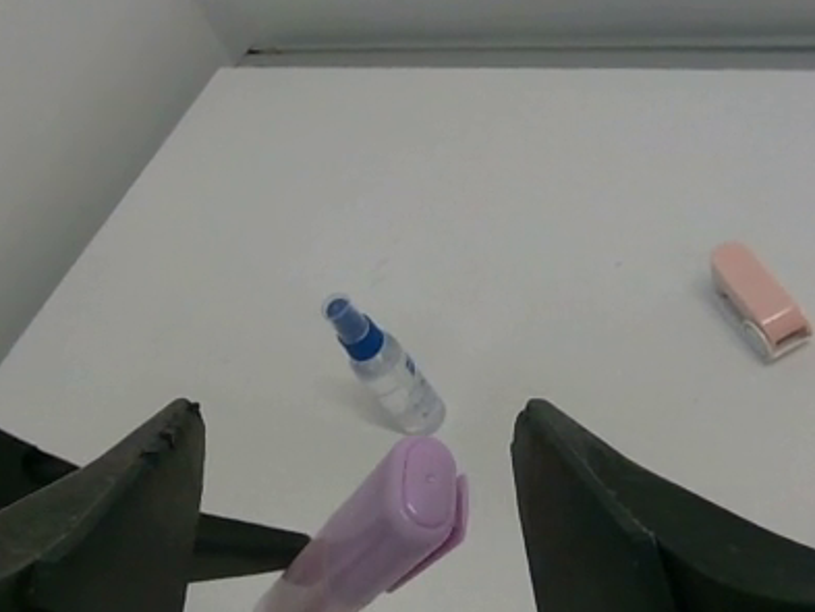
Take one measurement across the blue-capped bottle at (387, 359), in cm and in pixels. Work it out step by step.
Real size ≈ 3.0 cm
Edge pixels: (361, 380), (402, 348)
Size in pixels = √((402 − 361)² + (380 − 348)²) = 52 px
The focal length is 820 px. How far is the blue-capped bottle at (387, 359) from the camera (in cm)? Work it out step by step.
Distance from the camera = focal length × real size ÷ size in pixels = 820 × 3.0 ÷ 52 = 47.3 cm
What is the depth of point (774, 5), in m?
0.612
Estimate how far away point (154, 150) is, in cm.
97.0
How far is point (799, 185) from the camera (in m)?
0.513
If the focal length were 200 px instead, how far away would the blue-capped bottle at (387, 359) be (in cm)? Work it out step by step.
Distance from the camera = focal length × real size ÷ size in pixels = 200 × 3.0 ÷ 52 = 11.5 cm
